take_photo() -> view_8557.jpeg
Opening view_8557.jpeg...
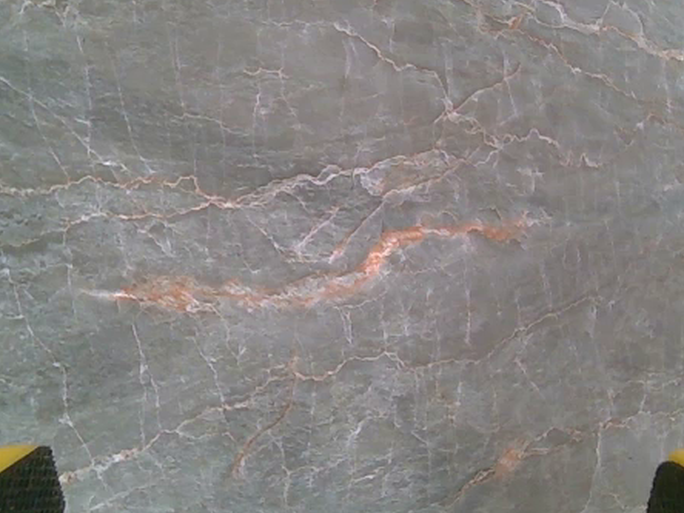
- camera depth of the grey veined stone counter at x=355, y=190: 21.8 centimetres
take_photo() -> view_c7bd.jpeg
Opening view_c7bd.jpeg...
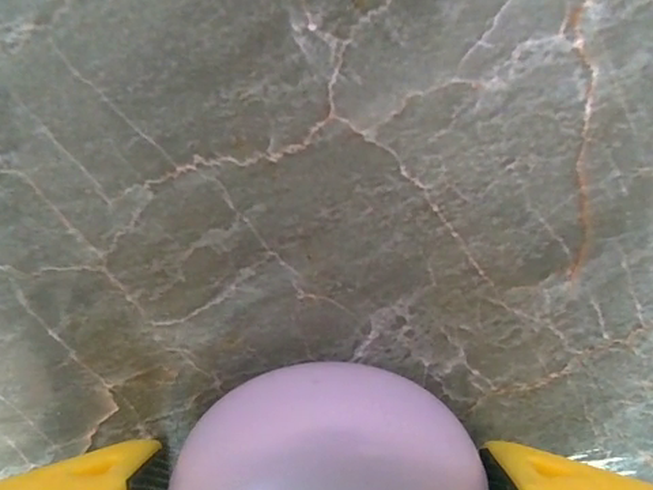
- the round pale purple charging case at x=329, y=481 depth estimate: 7.7 centimetres
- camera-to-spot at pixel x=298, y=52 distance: 6.8 centimetres
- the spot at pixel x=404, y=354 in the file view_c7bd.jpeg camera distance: 8.5 centimetres
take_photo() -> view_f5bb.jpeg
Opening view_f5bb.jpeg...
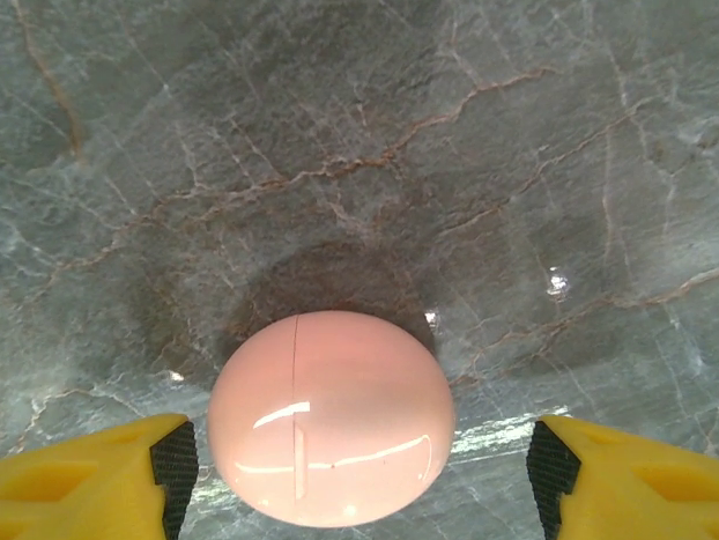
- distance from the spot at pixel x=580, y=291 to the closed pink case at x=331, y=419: 5.8 centimetres
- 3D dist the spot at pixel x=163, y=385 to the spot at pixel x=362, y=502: 5.1 centimetres
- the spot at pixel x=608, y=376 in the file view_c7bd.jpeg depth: 8.7 centimetres
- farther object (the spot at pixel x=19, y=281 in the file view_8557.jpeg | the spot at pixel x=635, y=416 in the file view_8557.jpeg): The spot at pixel x=635, y=416 in the file view_8557.jpeg
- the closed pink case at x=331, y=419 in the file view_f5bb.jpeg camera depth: 7.8 centimetres
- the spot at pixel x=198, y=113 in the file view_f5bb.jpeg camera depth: 7.6 centimetres
